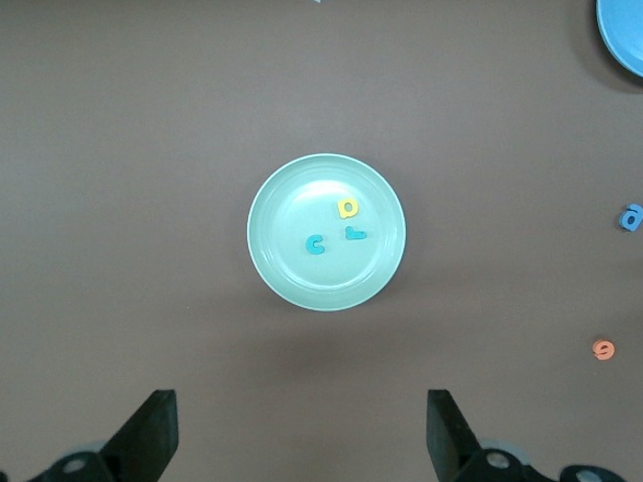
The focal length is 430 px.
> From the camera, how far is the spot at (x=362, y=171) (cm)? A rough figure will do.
roughly 52 centimetres
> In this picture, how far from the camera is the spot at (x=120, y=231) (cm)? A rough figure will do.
roughly 56 centimetres
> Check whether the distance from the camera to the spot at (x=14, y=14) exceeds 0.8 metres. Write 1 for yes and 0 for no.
0
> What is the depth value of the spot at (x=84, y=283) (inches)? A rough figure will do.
roughly 22 inches
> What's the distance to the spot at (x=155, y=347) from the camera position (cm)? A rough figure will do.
roughly 57 centimetres
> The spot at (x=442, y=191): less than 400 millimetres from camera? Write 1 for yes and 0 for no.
0
